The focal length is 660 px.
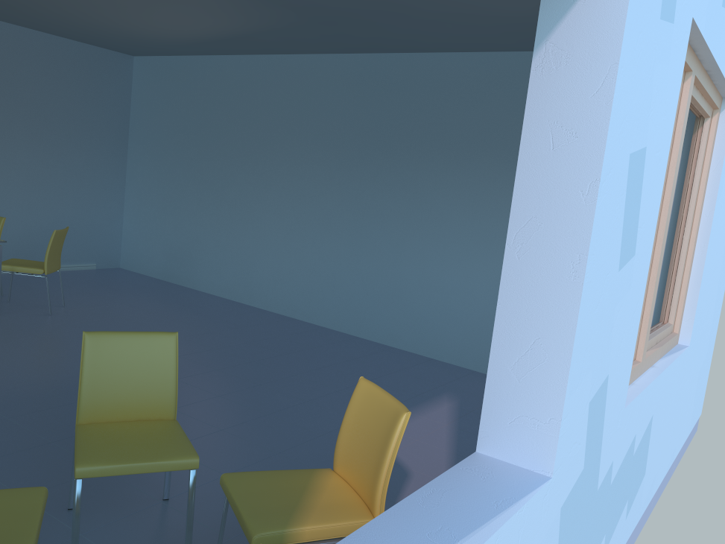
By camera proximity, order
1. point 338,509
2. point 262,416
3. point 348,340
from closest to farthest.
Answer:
1. point 338,509
2. point 262,416
3. point 348,340

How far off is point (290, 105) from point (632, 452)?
4788 millimetres

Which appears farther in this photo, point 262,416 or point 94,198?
point 94,198

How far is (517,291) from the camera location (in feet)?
5.26

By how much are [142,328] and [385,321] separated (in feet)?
6.57

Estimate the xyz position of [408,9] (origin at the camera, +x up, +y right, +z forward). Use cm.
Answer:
(171, 30, 430)

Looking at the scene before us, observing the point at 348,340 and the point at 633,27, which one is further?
the point at 348,340

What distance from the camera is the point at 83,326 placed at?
5.16 metres

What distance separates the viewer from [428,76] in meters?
5.55

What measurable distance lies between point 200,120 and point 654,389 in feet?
18.5

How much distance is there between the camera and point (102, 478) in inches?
110

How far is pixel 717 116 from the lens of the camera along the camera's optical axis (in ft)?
10.7

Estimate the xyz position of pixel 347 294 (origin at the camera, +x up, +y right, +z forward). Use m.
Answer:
(-0.20, -0.13, 5.93)

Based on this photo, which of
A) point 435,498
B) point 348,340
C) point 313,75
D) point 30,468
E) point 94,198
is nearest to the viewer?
point 435,498

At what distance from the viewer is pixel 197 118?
278 inches

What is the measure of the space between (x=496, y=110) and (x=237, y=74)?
292 cm

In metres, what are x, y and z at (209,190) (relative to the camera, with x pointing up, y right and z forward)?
(0.86, -1.63, 7.00)

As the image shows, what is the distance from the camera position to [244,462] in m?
3.10

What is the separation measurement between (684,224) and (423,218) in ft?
7.97

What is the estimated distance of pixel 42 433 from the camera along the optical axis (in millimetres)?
3169

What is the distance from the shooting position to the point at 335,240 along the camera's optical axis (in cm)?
599

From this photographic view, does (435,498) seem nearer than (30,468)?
Yes

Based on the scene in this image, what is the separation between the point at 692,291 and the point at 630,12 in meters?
2.35
